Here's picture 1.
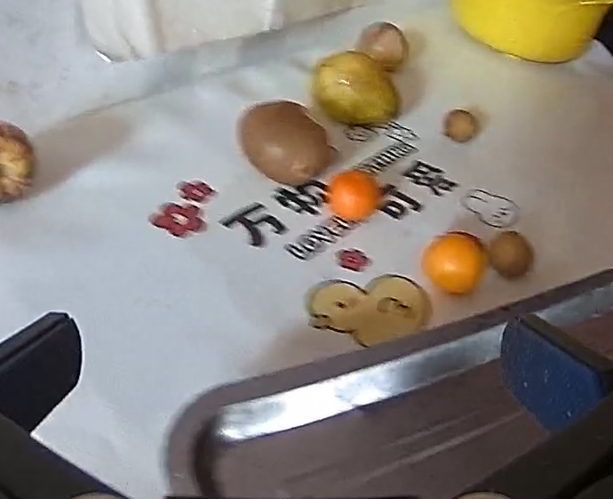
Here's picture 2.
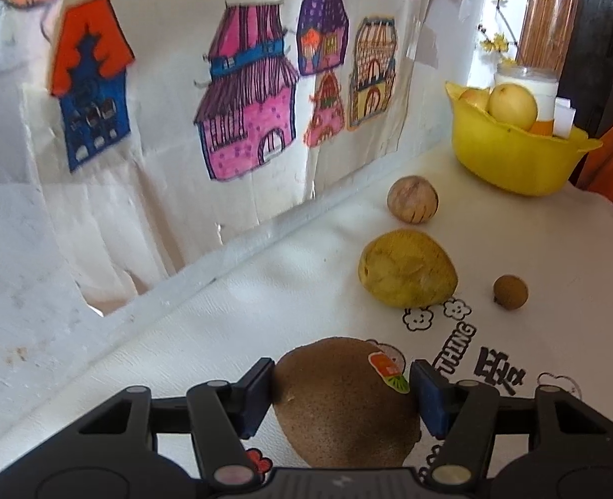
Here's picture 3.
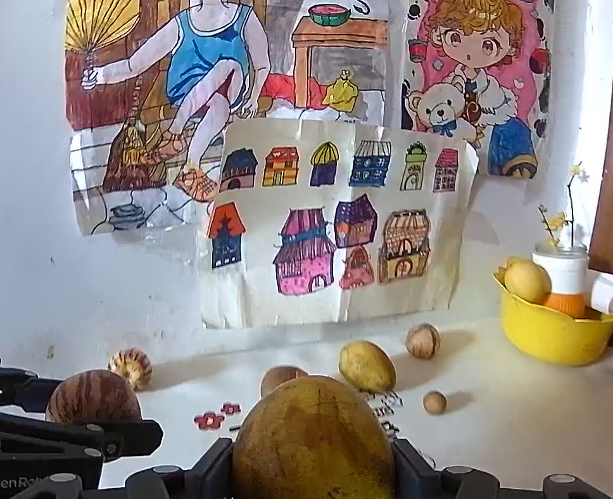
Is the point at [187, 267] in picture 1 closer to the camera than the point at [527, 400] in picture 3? yes
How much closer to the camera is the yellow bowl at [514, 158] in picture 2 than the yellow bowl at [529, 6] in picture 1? 23.9 cm
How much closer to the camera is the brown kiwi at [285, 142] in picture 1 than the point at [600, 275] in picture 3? 19.2 cm
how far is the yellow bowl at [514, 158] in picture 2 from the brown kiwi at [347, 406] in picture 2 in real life about 37.1 cm
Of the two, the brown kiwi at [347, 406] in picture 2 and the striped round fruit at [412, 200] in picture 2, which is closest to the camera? the brown kiwi
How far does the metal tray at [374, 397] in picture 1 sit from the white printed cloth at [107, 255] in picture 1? about 16.7 cm
